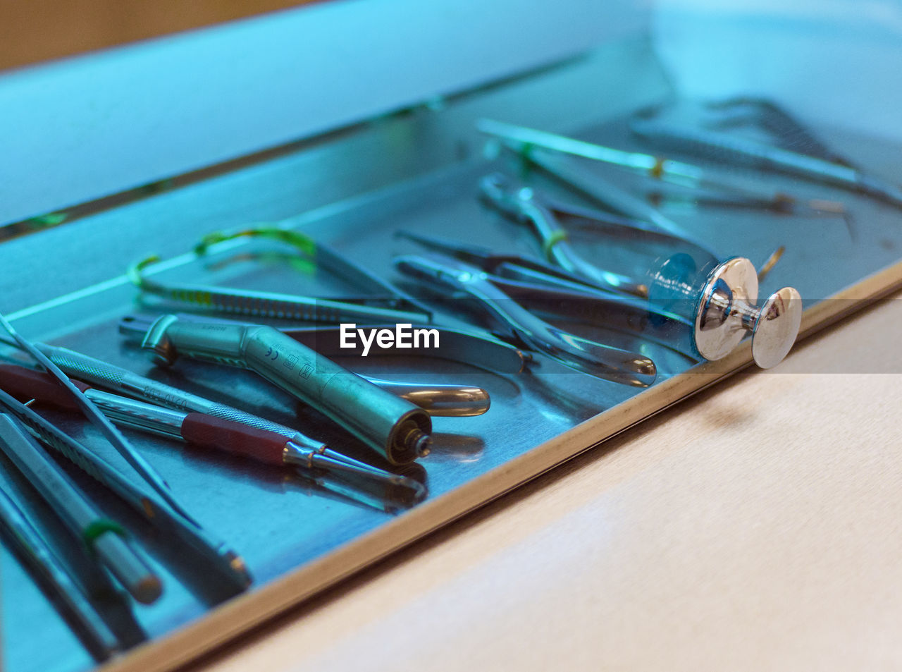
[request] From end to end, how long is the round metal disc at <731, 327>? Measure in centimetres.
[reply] 3.2
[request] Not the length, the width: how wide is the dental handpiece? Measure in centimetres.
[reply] 1.3
